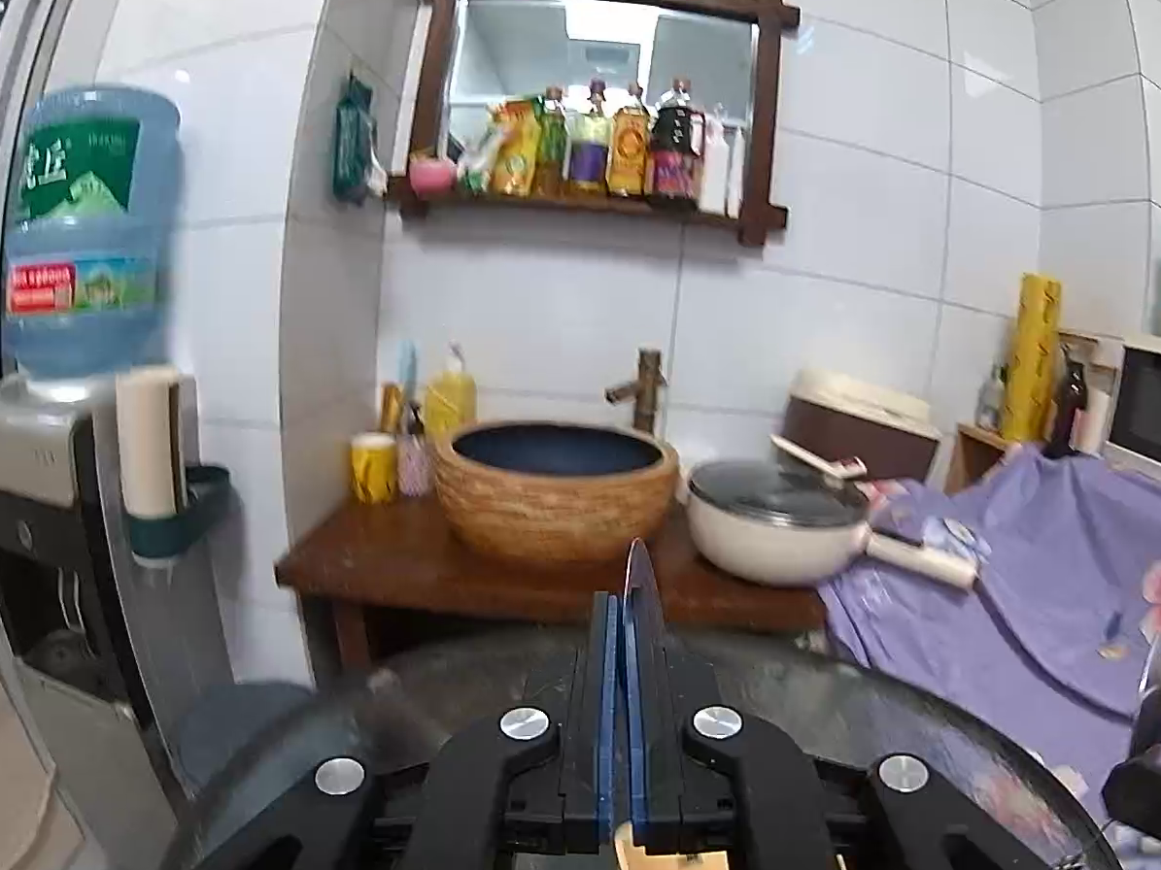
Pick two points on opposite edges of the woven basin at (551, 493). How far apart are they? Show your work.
Actual span ~ 33.9 cm
Edge pixels: (438, 492), (673, 492)
Span in pixels = 673 - 438 = 235 px
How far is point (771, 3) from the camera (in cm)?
93.4
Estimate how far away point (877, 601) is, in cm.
79.4
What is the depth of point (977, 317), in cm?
116.3
